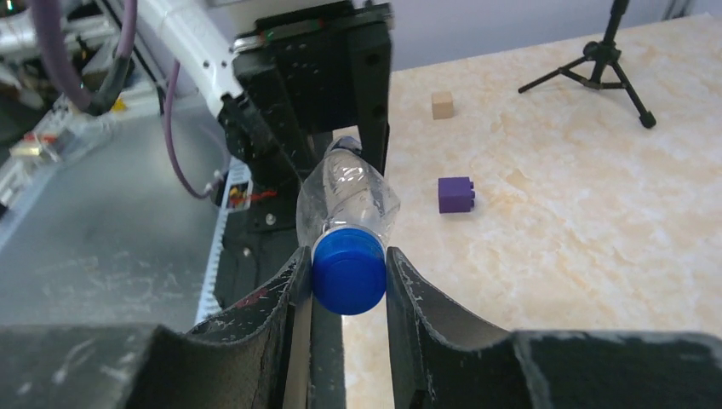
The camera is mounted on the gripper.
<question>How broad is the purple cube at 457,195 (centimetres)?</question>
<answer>4.2 cm</answer>
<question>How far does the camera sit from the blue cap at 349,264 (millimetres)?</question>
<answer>132 mm</answer>
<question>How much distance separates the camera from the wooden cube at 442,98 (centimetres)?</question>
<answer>57.5 cm</answer>
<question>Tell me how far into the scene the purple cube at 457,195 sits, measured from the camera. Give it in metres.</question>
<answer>0.440 m</answer>
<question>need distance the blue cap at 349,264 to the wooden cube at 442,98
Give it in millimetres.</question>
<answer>500 mm</answer>
